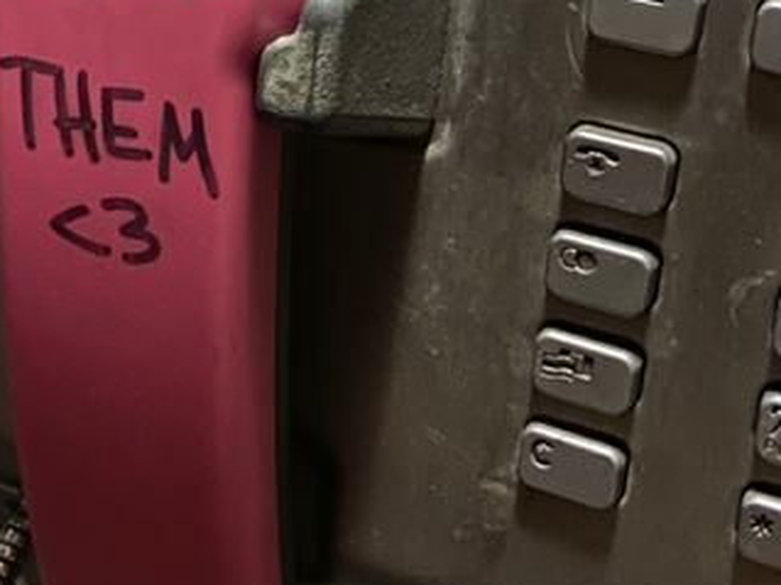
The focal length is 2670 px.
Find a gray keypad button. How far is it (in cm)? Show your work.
Pixel: (620, 170)
Endpoints: (564, 152), (674, 184)
Size in the image = √((674 − 564)² + (184 − 152)²) = 115 px
Real size ≈ 2.2 cm
Distance from the camera = focal length × real size / size in the image = 2670 × 2.2 / 115 = 51.1 cm
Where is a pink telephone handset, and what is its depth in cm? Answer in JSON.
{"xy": [157, 130], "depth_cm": 51.7}
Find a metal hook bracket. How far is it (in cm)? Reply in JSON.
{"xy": [339, 20], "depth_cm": 50.6}
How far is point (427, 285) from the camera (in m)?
0.548
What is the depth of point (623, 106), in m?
0.520
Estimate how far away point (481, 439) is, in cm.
55.0
